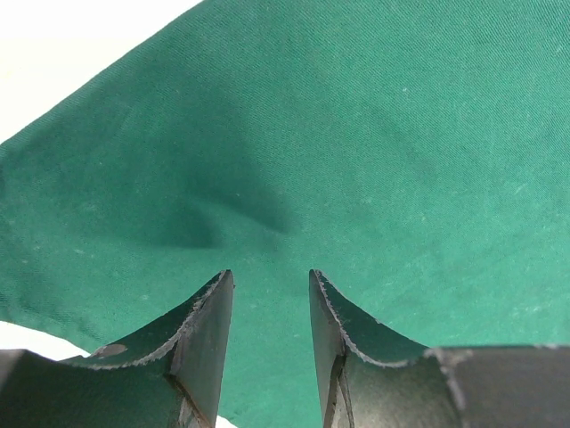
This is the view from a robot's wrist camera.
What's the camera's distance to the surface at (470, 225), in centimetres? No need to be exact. 20 cm
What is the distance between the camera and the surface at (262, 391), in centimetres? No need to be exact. 24 cm
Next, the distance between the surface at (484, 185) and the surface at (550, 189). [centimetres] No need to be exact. 5 cm
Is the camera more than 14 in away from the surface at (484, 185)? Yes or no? No
